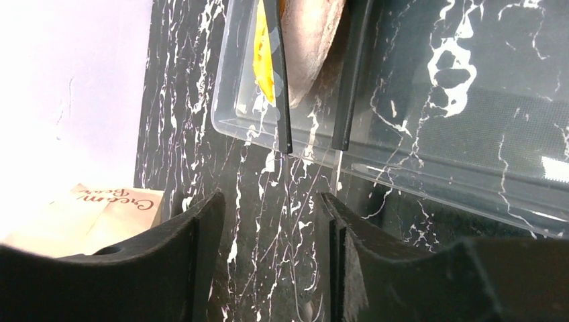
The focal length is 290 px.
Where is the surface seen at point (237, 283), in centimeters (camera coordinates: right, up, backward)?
(-4.9, -12.3, -29.8)

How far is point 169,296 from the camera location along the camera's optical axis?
0.073 meters

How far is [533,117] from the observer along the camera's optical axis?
131 millimetres

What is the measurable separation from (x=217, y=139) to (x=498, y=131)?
0.898ft

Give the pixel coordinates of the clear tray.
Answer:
(225, 121)

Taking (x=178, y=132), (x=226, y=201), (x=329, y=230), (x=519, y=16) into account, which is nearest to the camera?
(x=329, y=230)

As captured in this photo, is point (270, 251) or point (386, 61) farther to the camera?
point (270, 251)

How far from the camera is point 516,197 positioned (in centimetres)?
13.3

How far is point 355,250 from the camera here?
0.241 feet

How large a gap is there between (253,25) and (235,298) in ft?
0.920

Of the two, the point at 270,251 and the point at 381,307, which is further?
the point at 270,251

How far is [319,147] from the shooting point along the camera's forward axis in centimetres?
22.5

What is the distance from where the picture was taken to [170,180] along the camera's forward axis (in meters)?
0.443

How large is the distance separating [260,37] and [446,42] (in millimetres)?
111

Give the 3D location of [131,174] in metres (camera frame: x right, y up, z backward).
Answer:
(-0.322, -0.023, -0.608)

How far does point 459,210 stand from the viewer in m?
0.151

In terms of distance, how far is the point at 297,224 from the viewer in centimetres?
23.8

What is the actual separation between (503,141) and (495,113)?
14mm
